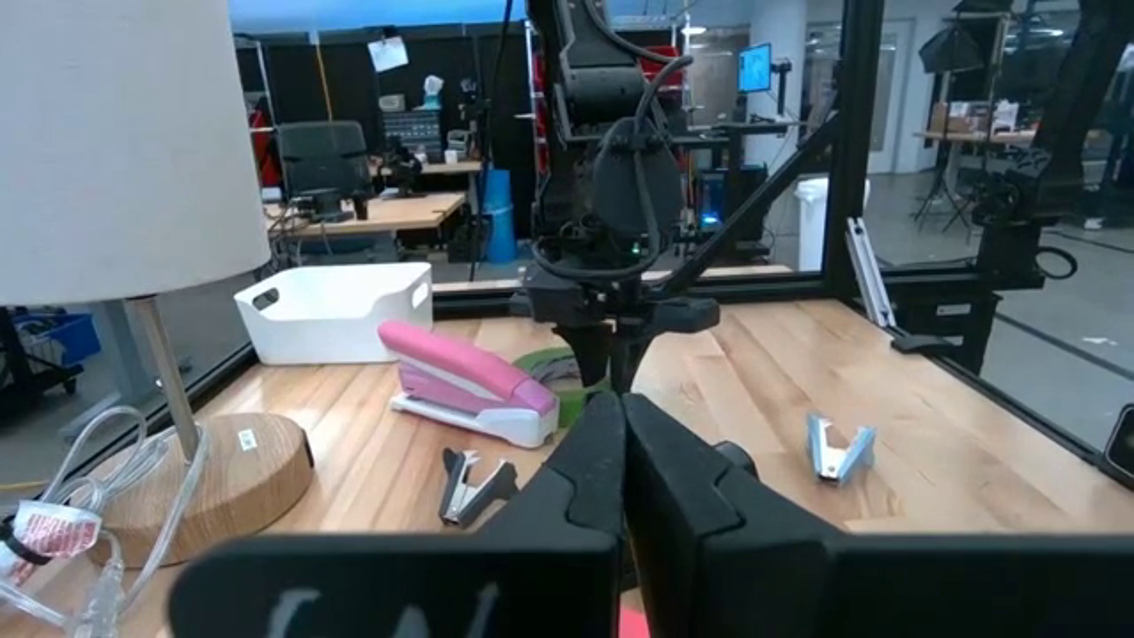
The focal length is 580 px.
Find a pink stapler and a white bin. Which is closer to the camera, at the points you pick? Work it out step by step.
Pink stapler: at (470, 390), depth ~ 47.3 cm
White bin: at (321, 325), depth ~ 60.9 cm
Depths: 47.3 < 60.9
Closer: pink stapler
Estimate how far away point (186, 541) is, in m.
0.350
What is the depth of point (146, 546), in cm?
33.7
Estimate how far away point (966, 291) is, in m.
0.768
